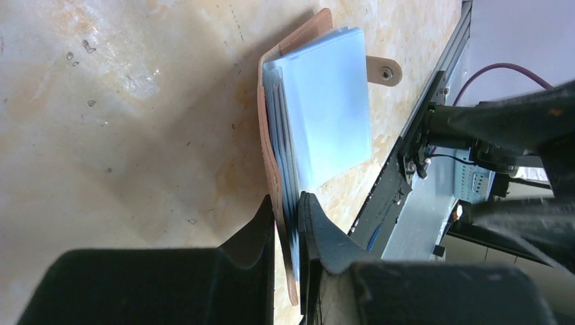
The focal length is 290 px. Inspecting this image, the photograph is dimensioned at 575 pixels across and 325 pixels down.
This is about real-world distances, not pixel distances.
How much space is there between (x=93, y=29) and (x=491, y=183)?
0.845 meters

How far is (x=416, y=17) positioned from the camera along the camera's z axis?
349 millimetres

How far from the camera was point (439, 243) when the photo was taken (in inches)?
33.00

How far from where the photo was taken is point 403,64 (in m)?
0.348

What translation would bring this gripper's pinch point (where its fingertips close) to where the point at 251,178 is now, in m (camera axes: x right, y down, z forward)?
(-0.025, -0.010, 0.029)

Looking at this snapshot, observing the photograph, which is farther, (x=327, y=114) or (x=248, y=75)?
(x=327, y=114)

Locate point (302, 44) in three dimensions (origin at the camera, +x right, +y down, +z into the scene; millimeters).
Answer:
(6, -75, 185)

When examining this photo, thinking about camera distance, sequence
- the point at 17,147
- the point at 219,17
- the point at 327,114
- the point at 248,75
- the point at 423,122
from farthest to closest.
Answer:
1. the point at 423,122
2. the point at 327,114
3. the point at 248,75
4. the point at 219,17
5. the point at 17,147

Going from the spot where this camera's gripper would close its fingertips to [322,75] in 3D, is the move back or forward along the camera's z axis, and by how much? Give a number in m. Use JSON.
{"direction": "forward", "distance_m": 0.019}

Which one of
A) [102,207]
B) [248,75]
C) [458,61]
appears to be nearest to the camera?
[102,207]

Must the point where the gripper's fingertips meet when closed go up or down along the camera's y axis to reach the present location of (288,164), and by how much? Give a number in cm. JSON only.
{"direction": "up", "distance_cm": 1.9}

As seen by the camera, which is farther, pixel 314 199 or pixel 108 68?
pixel 314 199

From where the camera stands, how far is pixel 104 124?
10.9cm

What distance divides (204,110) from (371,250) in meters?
0.304

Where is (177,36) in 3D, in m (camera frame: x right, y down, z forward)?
(-0.049, -0.054, 0.124)

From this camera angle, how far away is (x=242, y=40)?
152 millimetres

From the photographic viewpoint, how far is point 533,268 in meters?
3.706

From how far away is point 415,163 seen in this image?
425mm

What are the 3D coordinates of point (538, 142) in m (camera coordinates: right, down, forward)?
(0.142, -0.012, 0.168)

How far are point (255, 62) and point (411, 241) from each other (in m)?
0.500

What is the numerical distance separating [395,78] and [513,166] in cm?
26.4

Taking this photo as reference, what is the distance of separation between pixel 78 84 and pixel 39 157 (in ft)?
0.090

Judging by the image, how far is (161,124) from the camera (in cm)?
12.6

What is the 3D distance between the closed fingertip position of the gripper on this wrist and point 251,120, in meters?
0.053

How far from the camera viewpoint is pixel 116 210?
0.118 m

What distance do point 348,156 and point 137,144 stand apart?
13.5 cm

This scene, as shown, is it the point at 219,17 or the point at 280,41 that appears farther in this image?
the point at 280,41
